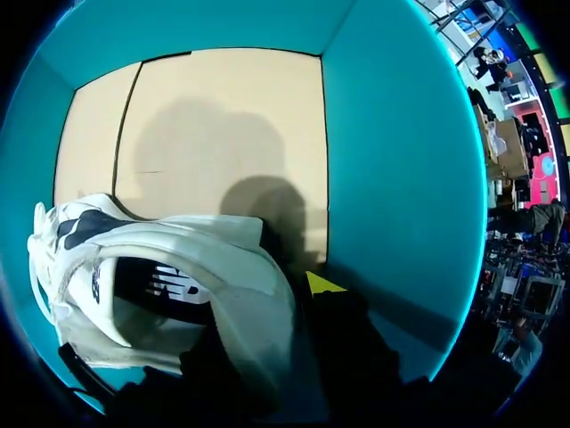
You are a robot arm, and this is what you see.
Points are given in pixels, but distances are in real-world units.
Q: Could you work out the distance between point [172, 162] and point [190, 88]? Reply in plain English.
A: About 0.075 m.
Q: Quick one: depth of point [180, 203]? Reply in plain English.
A: It's about 0.140 m away.
Q: Which is farther out, point [233, 127] or point [354, 254]? Reply in plain English.
A: Point [233, 127] is further.
Q: Along the viewing direction, how far away is point [172, 162]? Reply in plain English.
A: Roughly 0.137 m from the viewpoint.
Q: Please tell me the depth of point [212, 119] as seen from the camera. Reply in plain English.
A: 0.143 m, roughly.
